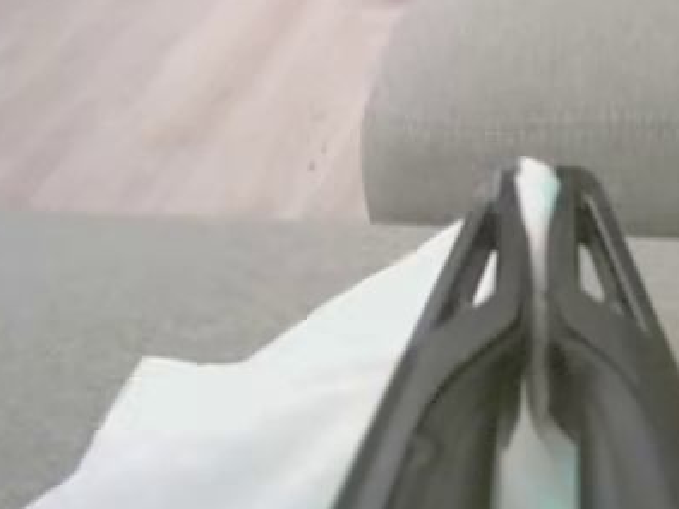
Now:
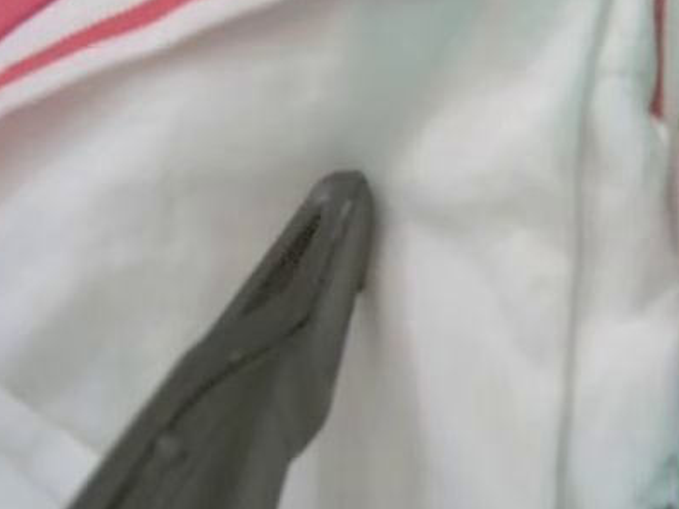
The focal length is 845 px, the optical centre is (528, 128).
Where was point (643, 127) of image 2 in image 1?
out of view
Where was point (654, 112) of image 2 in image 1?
out of view
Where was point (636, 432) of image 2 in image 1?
out of view
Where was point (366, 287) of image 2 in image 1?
out of view
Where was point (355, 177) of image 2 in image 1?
out of view
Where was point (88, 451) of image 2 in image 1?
out of view
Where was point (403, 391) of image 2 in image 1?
out of view
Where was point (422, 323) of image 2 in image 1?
out of view
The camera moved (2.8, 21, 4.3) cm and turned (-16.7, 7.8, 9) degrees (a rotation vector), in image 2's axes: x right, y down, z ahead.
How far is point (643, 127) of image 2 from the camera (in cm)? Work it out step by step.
Same point in image 1: out of view, so can't triangulate
Depth ~ 9.5 cm
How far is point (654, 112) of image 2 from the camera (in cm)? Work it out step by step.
Same point in image 1: out of view, so can't triangulate
Depth ~ 9.8 cm
